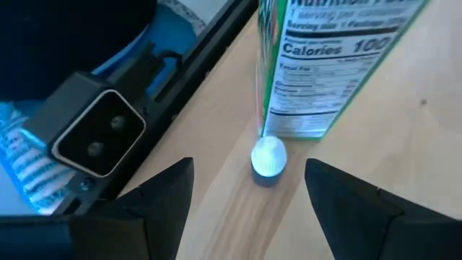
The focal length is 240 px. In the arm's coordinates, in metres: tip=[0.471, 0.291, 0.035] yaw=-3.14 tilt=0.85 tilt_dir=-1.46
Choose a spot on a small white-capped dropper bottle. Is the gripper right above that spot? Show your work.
Small white-capped dropper bottle: pixel (268, 157)
Spot straight below the gripper: (254, 189)
Gap right in the image ≈ 0.009 m
Gap up in the image ≈ 0.008 m
Image right, in the arm's axes = (cos(yaw), sin(yaw)) = (cos(-3.14), sin(-3.14)) = (-1.000, -0.002)
Image up, in the arm's axes = (-sin(yaw), cos(yaw)) = (0.002, -1.000)
Move = gap right × image right + gap up × image up = 0.009 × (-1.000, -0.002) + 0.008 × (0.002, -1.000) = (-0.009, -0.008) m
New position = tip + move = (0.471, 0.291) + (-0.009, -0.008) = (0.462, 0.283) m
Length of the move = √((-0.009)² + (-0.008)²) = 0.012 m
Lined up (within 0.02 m)? 0.012 < 0.02, so yes
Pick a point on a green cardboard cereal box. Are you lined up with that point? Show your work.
Green cardboard cereal box: pixel (328, 65)
Spot straight below the gripper: (254, 189)
Gap right in the image ≈ 0.031 m
Gap up in the image ≈ 0.027 m
Image right, in the arm's axes = (cos(yaw), sin(yaw)) = (cos(-3.14), sin(-3.14)) = (-1.000, -0.002)
Image up, in the arm's axes = (-sin(yaw), cos(yaw)) = (0.002, -1.000)
Move = gap right × image right + gap up × image up = 0.031 × (-1.000, -0.002) + 0.027 × (0.002, -1.000) = (-0.031, -0.027) m
New position = tip + move = (0.471, 0.291) + (-0.031, -0.027) = (0.440, 0.264) m
Length of the move = √((-0.031)² + (-0.027)²) = 0.041 m
Lined up (within 0.02 m)? 0.041 ≥ 0.02, so no
